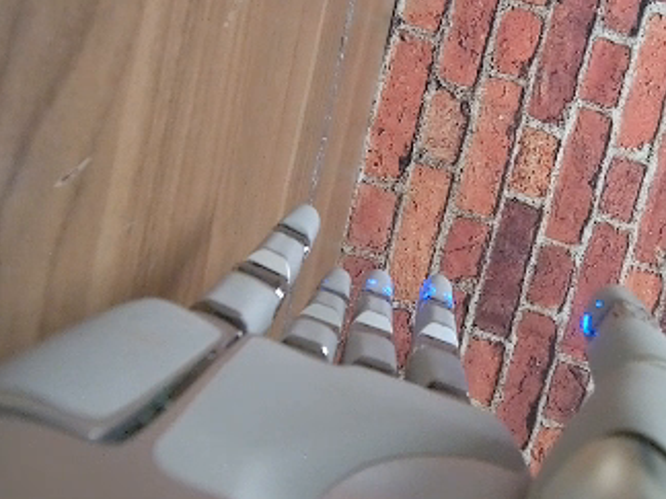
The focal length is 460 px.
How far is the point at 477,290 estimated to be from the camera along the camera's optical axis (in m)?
0.637

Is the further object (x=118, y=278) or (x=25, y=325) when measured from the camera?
(x=118, y=278)

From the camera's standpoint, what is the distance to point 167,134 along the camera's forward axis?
16.6 centimetres

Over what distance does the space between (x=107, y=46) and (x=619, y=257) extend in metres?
0.678

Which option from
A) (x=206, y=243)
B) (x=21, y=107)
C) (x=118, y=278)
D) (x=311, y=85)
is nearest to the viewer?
(x=21, y=107)

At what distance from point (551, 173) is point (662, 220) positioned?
181 millimetres

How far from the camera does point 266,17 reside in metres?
0.222

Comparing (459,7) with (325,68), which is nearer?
(325,68)

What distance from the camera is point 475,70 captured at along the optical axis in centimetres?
62.1

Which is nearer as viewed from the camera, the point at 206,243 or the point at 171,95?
the point at 171,95

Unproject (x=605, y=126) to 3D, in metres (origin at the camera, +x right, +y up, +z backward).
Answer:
(0.393, 0.165, -0.601)

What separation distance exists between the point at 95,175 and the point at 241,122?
0.094 metres

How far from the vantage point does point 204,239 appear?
21.2cm

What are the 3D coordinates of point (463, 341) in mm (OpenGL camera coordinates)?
(193, -126, -641)

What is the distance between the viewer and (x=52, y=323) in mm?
135

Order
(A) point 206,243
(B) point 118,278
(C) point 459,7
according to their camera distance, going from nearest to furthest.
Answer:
1. (B) point 118,278
2. (A) point 206,243
3. (C) point 459,7

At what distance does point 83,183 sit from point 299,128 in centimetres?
19.6

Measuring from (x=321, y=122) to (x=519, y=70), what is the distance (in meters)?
0.391

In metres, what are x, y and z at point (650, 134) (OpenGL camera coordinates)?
(0.460, 0.155, -0.594)

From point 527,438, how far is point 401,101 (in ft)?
1.618

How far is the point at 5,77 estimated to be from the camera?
10.4cm

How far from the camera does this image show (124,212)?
0.153 m

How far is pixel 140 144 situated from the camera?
153mm
